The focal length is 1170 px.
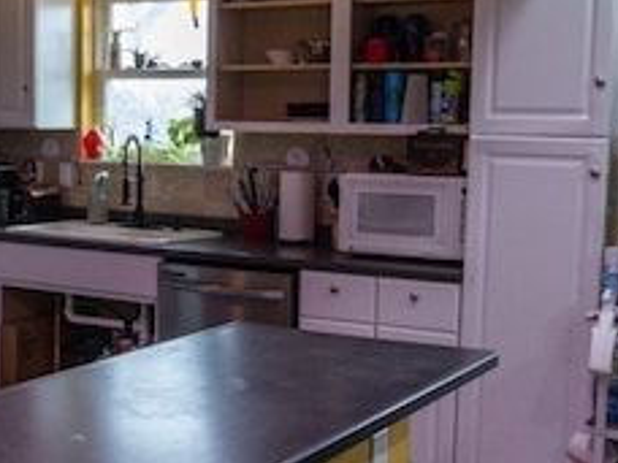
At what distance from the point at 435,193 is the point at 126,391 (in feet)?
7.86

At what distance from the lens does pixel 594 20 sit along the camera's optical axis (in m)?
3.90

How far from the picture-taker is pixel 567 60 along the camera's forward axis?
394 centimetres

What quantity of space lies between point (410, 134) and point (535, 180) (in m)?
0.60

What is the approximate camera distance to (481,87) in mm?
4086

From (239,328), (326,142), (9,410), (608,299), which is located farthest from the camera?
(326,142)

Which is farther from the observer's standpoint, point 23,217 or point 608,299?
point 23,217

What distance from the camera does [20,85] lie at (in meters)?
5.24

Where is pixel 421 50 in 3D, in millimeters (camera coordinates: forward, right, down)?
(4480, 413, -683)

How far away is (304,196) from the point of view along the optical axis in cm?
476

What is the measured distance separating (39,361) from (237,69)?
63.9 inches

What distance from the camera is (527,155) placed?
4.00 metres

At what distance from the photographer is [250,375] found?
87.4 inches

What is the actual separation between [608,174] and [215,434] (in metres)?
2.41

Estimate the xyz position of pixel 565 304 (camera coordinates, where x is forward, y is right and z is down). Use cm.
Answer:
(396, 82, 24)

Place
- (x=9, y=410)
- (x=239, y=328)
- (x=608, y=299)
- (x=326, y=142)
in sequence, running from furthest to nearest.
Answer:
(x=326, y=142) → (x=608, y=299) → (x=239, y=328) → (x=9, y=410)

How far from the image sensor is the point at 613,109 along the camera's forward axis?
3.91m

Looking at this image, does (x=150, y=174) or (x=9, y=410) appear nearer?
(x=9, y=410)

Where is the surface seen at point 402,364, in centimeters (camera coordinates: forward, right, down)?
(236, 18, 26)

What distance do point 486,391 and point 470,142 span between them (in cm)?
85

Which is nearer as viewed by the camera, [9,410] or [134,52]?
[9,410]

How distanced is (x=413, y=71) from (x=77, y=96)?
1811mm

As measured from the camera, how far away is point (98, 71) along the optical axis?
18.1ft
